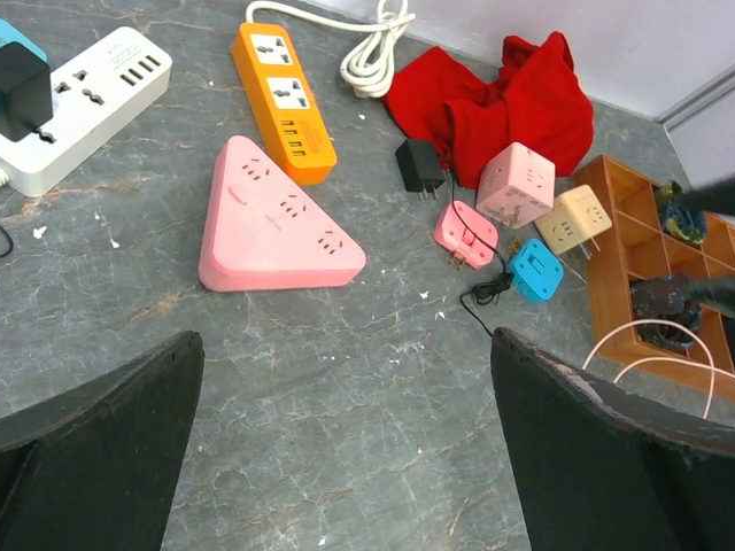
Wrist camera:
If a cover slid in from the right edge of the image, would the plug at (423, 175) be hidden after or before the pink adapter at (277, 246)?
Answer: before
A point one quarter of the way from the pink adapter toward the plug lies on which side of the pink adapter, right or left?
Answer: right
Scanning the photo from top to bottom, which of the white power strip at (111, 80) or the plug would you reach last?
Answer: the plug
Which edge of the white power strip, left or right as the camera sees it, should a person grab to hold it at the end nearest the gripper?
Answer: right
